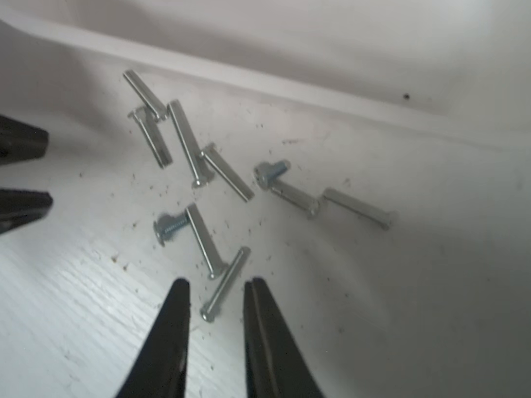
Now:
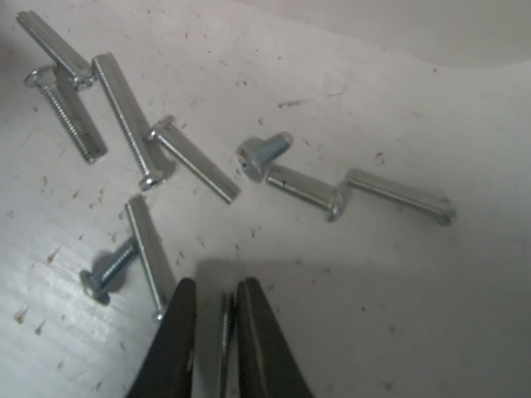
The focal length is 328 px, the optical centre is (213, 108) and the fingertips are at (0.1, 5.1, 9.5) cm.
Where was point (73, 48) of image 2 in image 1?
[156, 96]
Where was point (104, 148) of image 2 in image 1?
[171, 160]
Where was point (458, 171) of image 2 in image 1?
[399, 195]
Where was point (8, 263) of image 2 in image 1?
[109, 225]
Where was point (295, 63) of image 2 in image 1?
[295, 115]
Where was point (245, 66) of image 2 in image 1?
[263, 115]
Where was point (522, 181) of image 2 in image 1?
[443, 206]
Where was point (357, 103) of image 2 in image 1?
[335, 145]
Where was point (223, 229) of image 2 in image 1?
[241, 218]
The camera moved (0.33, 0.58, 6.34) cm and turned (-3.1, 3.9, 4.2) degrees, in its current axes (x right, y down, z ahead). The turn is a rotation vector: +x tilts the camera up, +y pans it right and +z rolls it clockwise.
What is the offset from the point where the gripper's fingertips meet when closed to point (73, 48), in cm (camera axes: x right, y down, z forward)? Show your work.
Match in image 1: (156, 96)
Lens distortion: small
Without the rotation = (156, 96) rotated by (3.1, -3.9, -4.2) degrees = (131, 83)
Shift in x = 131 - 73 = 58 px
Pixels from centre = 131 - 213 = -82 px
Depth = (focal length · move right - pixels from centre · move ahead) / shift = (328 · 0.33 - (-82) · 6.34) / 58 = (108.24 - (-519.88)) / 58 = 628.12 / 58 = 10.8 cm
Right of the camera = (x - centre x) · depth / focal length = (73 - 213) · 10.8 / 328 = -4.6 cm
Down from the camera = (y - centre y) · depth / focal length = (48 - 108) · 10.8 / 328 = -2.0 cm
Offset = (right, down, depth) - fingertips = (-4.6, -2.0, 10.8) - (0.1, 5.1, 9.5) = (-4.7, -7.1, 1.3) cm
Would closing now pinch that exact spot? no
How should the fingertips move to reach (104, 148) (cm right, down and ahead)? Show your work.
Match in image 1: (171, 160)
Lens distortion: small
Without the rotation = (171, 160) rotated by (3.1, -3.9, -4.2) degrees = (152, 146)
Shift in x = 152 - 104 = 48 px
Pixels from centre = 152 - 213 = -61 px
Depth = (focal length · move right - pixels from centre · move ahead) / shift = (328 · 0.33 - (-61) · 6.34) / 48 = (108.24 - (-386.74)) / 48 = 494.98 / 48 = 10.3 cm
Right of the camera = (x - centre x) · depth / focal length = (104 - 213) · 10.3 / 328 = -3.4 cm
Down from the camera = (y - centre y) · depth / focal length = (148 - 108) · 10.3 / 328 = 1.3 cm
Offset = (right, down, depth) - fingertips = (-3.4, 1.3, 10.3) - (0.1, 5.1, 9.5) = (-3.5, -3.8, 0.8) cm
Would closing now pinch that exact spot? no
